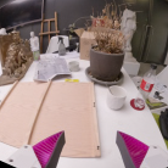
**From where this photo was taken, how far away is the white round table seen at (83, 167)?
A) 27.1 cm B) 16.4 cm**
A

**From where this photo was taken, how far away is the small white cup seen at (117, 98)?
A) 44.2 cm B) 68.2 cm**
A

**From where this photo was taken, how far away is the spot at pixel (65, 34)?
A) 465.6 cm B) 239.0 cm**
B

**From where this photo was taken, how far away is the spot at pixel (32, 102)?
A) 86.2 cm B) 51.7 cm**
B

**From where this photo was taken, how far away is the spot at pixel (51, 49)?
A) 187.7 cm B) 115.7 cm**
A

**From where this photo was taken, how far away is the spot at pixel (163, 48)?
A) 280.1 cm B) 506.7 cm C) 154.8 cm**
A

